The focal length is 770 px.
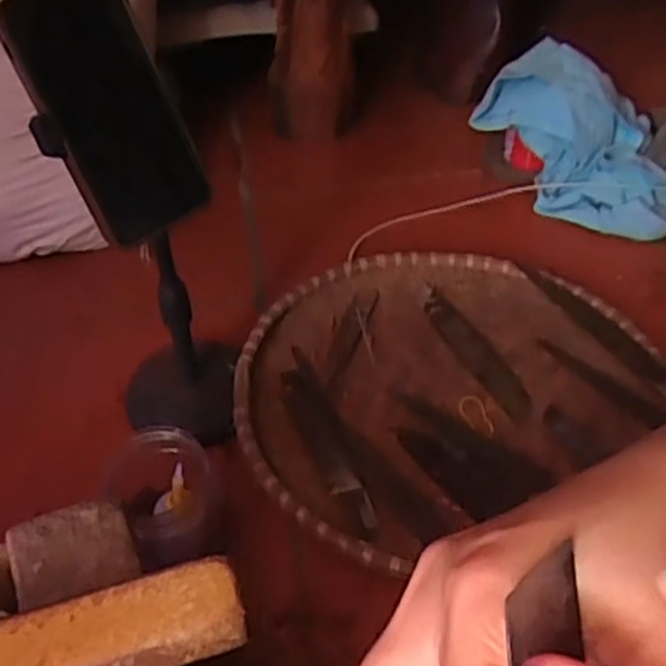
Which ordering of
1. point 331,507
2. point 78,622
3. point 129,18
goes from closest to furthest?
point 78,622
point 129,18
point 331,507

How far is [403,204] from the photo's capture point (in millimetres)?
835

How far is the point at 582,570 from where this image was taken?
192 mm

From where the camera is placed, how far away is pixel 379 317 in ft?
2.307

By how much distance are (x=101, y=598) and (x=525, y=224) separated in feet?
1.958

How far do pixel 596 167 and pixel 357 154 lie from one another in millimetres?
268

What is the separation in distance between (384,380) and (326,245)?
0.278 meters

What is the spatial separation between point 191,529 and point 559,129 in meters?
0.534

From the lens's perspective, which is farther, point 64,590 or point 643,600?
point 64,590

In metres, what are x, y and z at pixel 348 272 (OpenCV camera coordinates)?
(0.014, -0.057, 0.723)

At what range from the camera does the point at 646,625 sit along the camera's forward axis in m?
0.185

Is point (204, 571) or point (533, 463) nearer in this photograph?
point (204, 571)

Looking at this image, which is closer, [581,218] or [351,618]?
[351,618]

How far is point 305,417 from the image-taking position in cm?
61.7

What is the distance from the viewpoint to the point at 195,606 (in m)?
0.334

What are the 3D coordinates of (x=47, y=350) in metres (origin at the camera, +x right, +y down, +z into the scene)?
(-0.276, 0.017, 0.734)

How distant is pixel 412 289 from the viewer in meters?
0.724

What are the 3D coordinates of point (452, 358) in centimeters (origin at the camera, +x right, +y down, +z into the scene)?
(10.1, 2.1, 66.2)

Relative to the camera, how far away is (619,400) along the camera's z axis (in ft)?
2.004

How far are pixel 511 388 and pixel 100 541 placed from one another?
1.185 feet

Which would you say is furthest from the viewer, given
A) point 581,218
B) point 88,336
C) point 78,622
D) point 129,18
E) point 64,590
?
point 581,218

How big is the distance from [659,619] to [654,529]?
0.021 meters

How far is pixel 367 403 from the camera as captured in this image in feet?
2.074
